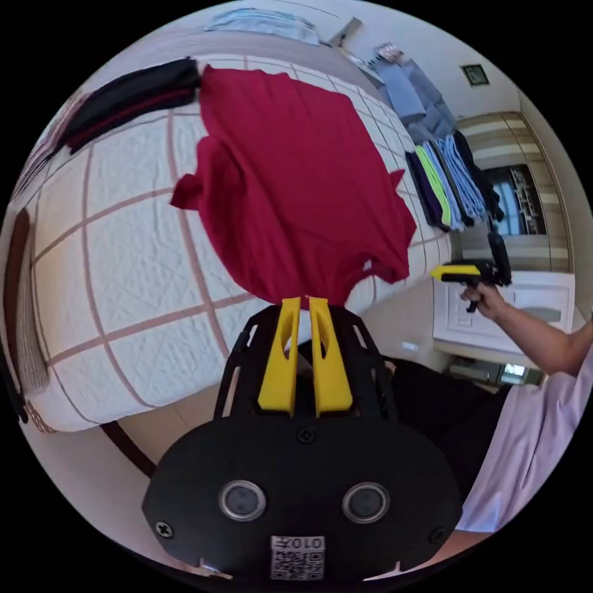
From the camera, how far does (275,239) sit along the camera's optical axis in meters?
0.289

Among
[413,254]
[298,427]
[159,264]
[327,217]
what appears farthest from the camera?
[413,254]

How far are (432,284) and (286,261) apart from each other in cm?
255.5

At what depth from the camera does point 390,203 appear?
0.441 m

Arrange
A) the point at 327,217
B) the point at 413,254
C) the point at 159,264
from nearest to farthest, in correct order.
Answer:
the point at 159,264 < the point at 327,217 < the point at 413,254

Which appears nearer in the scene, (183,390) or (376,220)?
(183,390)

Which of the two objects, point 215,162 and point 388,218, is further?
point 388,218

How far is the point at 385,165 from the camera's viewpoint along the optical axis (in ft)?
1.459

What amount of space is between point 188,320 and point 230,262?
11.3 centimetres

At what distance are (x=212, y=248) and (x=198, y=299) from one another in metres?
0.083

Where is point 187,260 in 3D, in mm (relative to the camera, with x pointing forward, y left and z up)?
(232, 174, 63)

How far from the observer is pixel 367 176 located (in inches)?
15.63

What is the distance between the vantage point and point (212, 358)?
265 mm

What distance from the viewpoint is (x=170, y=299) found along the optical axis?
0.223m

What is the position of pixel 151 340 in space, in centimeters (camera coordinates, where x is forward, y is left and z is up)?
(20.9, 23.4, -6.0)

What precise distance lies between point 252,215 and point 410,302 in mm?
1954

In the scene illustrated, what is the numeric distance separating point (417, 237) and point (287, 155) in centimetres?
56.4

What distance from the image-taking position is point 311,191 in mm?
318

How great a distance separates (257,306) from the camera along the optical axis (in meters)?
0.295

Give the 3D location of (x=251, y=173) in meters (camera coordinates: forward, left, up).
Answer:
(0.251, 0.085, 0.228)

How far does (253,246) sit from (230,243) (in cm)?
3.9

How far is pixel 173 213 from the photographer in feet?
0.703

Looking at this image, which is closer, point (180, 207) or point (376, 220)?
point (180, 207)
